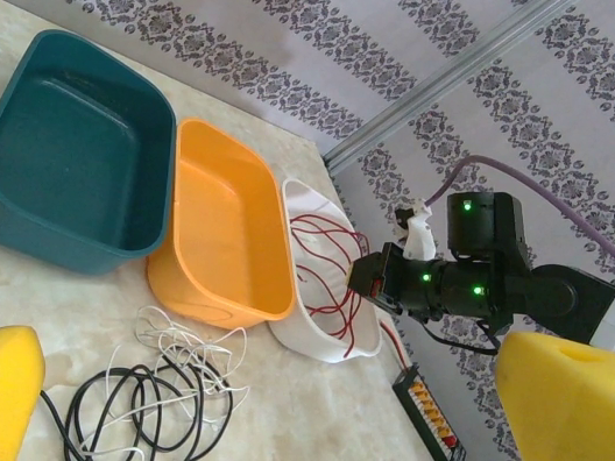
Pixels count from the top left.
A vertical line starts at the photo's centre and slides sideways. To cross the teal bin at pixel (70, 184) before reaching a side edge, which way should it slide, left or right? left
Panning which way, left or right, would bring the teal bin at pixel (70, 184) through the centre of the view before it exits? left
